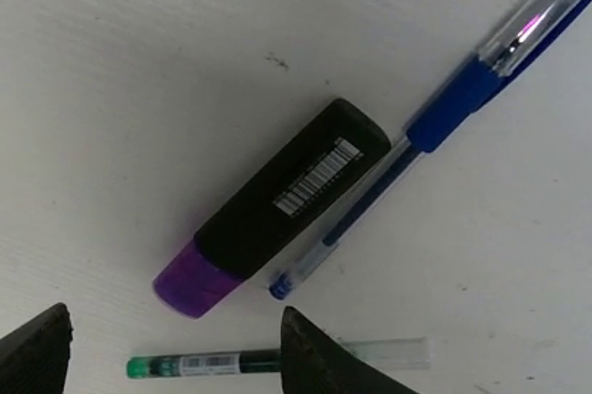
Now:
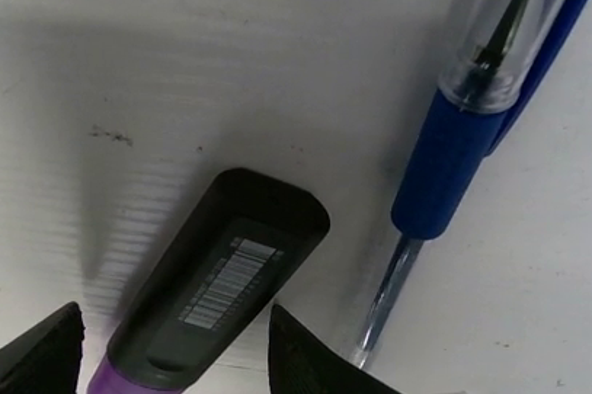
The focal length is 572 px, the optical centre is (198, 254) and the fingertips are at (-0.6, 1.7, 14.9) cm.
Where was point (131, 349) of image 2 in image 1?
[221, 229]
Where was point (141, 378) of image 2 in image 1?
[220, 260]
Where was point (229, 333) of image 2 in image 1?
[300, 222]
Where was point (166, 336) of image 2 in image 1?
[257, 217]
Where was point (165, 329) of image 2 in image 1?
[259, 210]
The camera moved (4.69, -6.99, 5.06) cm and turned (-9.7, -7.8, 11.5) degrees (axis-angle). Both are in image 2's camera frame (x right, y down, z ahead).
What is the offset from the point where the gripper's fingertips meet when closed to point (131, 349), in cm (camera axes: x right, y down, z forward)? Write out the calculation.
In image 1: (221, 229)
Lens distortion: small
Without the rotation = (221, 229) rotated by (9.7, 7.8, -11.5) degrees = (285, 117)
Disparity in y = 117 - 349 = -232 px
Pixels from centre = 117 - 254 = -137 px
Depth = (focal length * move down - pixels from centre * move ahead) / disparity = (572 * (-6.99) - (-137) * 5.06) / (-232) = (-3998.28 - (-693.22)) / (-232) = -3305.06 / (-232) = 14.2 cm
Right of the camera = (x - centre x) * depth / focal length = (131 - 198) * 14.2 / 572 = -1.7 cm
Down from the camera = (y - centre y) * depth / focal length = (349 - 254) * 14.2 / 572 = 2.4 cm
Offset = (right, down, depth) - fingertips = (-1.7, 2.4, 14.2) - (-0.6, 1.7, 14.9) = (-1.1, 0.7, -0.7) cm
Between the fingers? yes
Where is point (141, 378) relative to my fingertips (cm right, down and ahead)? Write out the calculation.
In image 1: (220, 260)
Lens distortion: small
Without the rotation = (220, 260) rotated by (9.7, 7.8, -11.5) degrees = (290, 150)
Disparity in y = 150 - 378 = -228 px
Pixels from centre = 150 - 254 = -104 px
Depth = (focal length * move down - pixels from centre * move ahead) / disparity = (572 * (-6.99) - (-104) * 5.06) / (-228) = (-3998.28 - (-526.24)) / (-228) = -3472.04 / (-228) = 15.2 cm
Right of the camera = (x - centre x) * depth / focal length = (141 - 198) * 15.2 / 572 = -1.5 cm
Down from the camera = (y - centre y) * depth / focal length = (378 - 254) * 15.2 / 572 = 3.3 cm
Offset = (right, down, depth) - fingertips = (-1.5, 3.3, 15.2) - (-0.6, 1.7, 14.9) = (-0.9, 1.6, 0.3) cm
Between the fingers? maybe
